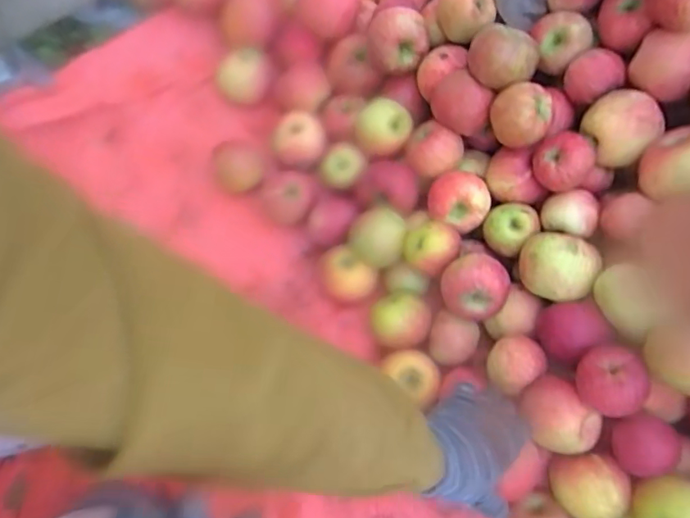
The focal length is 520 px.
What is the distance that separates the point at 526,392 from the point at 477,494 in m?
0.140

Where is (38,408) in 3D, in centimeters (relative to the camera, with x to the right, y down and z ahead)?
(-10.0, 4.9, 16.9)

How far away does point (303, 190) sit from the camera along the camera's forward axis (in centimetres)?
69.7

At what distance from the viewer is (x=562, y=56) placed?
0.618m

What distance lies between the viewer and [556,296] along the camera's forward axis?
21.89 inches

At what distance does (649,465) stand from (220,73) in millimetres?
694

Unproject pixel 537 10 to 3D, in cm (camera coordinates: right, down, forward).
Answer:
(24.5, -31.7, 66.0)

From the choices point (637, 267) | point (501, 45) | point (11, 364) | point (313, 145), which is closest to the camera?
point (11, 364)

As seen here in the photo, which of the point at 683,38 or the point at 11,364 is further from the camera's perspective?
the point at 683,38

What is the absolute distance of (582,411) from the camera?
1.688 ft

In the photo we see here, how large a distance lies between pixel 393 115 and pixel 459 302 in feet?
0.874

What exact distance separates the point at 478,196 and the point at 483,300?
0.131m

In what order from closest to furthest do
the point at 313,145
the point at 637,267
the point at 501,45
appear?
the point at 637,267
the point at 501,45
the point at 313,145

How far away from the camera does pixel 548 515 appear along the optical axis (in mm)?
540

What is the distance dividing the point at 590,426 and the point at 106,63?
2.490 feet

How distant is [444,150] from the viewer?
2.144ft

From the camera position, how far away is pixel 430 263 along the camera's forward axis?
61.0 cm

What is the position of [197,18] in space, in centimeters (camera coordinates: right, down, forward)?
(-22.3, -36.4, 78.3)

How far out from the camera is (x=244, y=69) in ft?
2.385

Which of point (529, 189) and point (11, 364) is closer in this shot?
point (11, 364)

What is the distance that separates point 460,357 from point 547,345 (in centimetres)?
9.7

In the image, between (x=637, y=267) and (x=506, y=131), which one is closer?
(x=637, y=267)

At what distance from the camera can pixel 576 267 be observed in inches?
21.24
